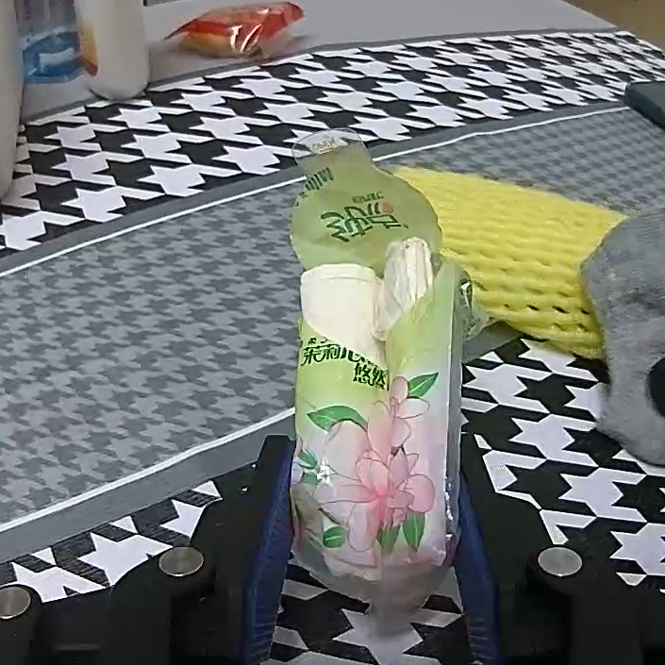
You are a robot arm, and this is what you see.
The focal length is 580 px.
Prompt: How wide do my fingers need to spread to hold the green floral tissue pack?
A) 3.2 cm
B) 1.9 cm
Response: A

Prompt: Find the real distance, not the image one, between the green floral tissue pack @ (387, 314) and the red-orange snack packet @ (229, 29).
A) 27.7 cm
B) 15.7 cm
Response: A

Prompt: The red-orange snack packet vs the green floral tissue pack, which is nearer the lens?
A) the red-orange snack packet
B) the green floral tissue pack
Response: B

